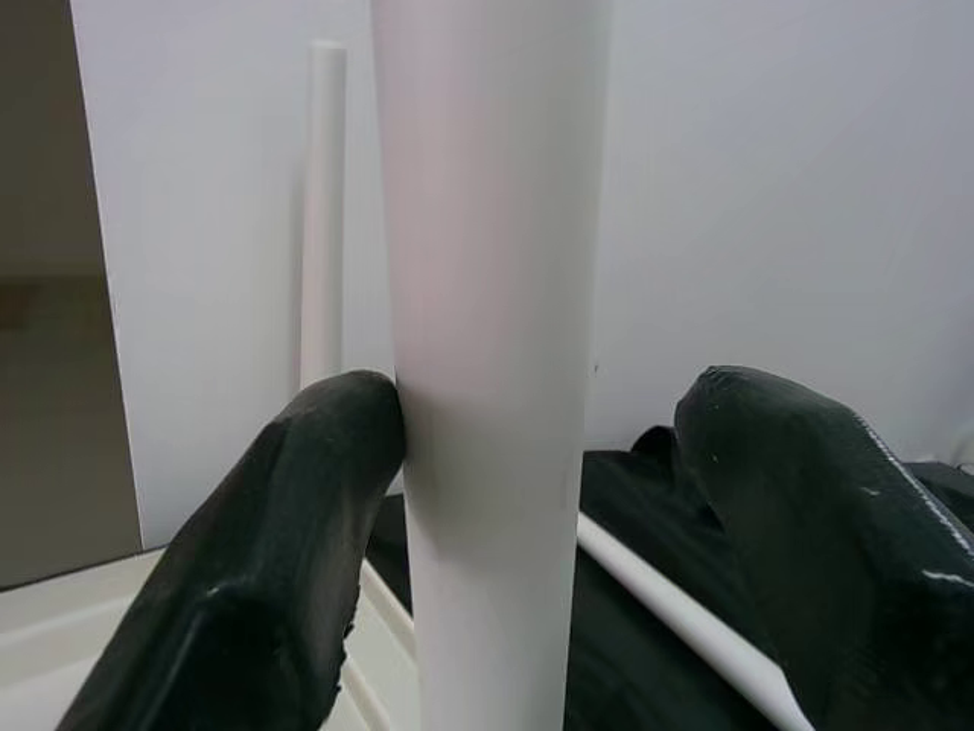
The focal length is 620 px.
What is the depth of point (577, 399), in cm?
9.9
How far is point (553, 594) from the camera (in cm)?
10.7
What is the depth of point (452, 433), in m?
0.094
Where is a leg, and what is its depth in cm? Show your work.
Location: (487, 306)
Opposite edges: (396, 365), (589, 365)
Apparent span = 589 − 396 = 193 px
Actual span ≈ 3.0 cm
Distance from the camera = focal length × actual span / apparent span = 620 × 3.0 / 193 = 9.6 cm
